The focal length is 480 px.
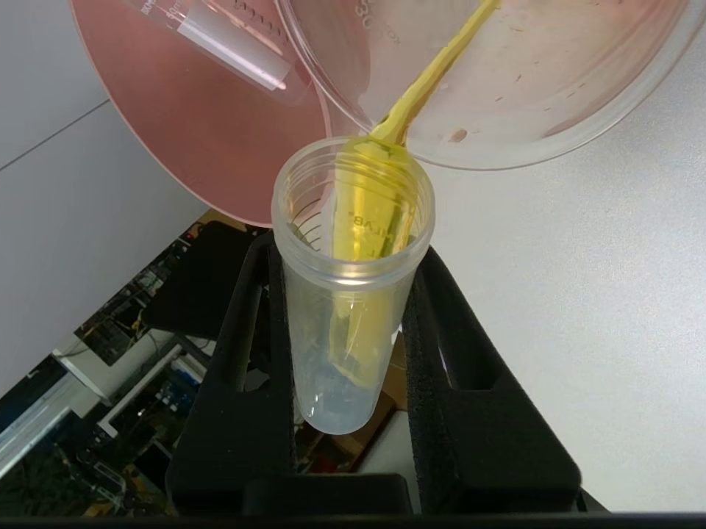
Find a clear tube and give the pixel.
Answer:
[226,40]

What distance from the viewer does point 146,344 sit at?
2581mm

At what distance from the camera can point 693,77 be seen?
6.80 inches

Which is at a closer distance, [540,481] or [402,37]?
[540,481]

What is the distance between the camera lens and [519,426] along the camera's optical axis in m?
0.075

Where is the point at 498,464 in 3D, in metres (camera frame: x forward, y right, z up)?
(0.069, 0.020, -0.028)

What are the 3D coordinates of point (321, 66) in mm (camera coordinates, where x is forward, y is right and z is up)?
(160, -11, 67)

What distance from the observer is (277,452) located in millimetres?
70

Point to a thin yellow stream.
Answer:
(432, 76)

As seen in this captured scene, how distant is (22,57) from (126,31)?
0.355 ft

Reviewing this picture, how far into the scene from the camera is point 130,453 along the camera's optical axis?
237.8 centimetres

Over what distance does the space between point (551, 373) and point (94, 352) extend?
103.47 inches

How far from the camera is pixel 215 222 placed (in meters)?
1.406

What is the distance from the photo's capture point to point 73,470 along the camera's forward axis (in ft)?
7.416

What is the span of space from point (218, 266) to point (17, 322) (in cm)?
82.5

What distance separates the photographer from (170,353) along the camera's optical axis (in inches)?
102.32

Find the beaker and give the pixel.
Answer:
(519, 110)

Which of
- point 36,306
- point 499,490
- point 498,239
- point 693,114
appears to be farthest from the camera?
point 36,306

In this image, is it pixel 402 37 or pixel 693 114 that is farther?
pixel 402 37

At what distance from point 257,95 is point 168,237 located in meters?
0.507
